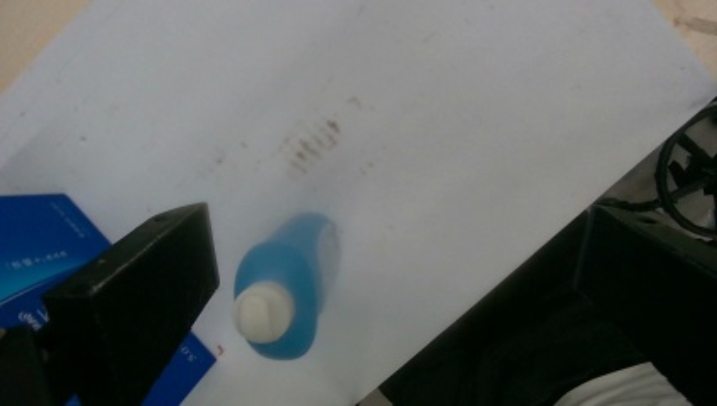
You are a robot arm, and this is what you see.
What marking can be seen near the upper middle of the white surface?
There is a brownish smudge made up of several short, roughly parallel streaks.
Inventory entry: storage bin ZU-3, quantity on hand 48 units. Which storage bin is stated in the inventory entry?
Bin ZU-3
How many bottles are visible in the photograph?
There is one bottle visible.
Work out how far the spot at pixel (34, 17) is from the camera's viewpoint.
37.7 cm
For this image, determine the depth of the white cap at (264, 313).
19.7 cm
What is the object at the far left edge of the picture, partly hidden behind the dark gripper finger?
It is a blue box or packet with pale printing on it.
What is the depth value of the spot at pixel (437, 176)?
37.9 cm
